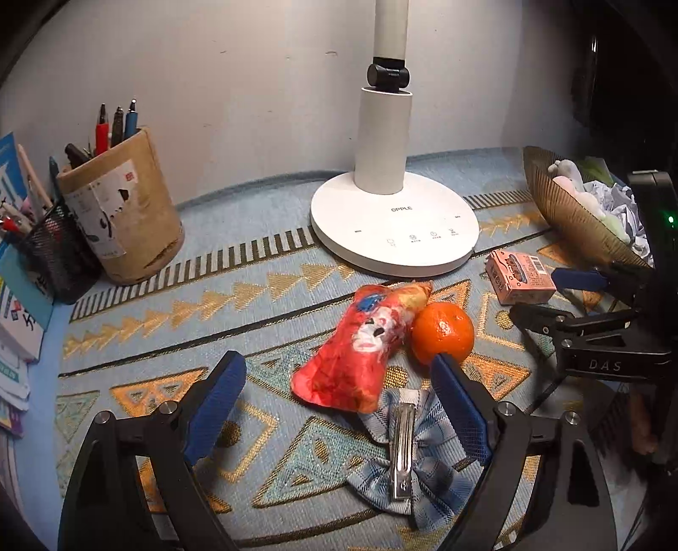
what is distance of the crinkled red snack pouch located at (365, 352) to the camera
11.3 cm
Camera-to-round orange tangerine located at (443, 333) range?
12.5 cm
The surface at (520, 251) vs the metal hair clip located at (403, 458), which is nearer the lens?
The metal hair clip located at (403, 458)
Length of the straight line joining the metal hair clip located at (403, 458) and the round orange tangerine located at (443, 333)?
6.6 cm
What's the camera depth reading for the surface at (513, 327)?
15.8 cm
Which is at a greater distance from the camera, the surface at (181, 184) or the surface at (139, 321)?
The surface at (181, 184)
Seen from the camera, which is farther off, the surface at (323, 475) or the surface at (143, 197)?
The surface at (143, 197)
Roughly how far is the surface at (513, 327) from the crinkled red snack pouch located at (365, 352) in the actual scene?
12.7 cm
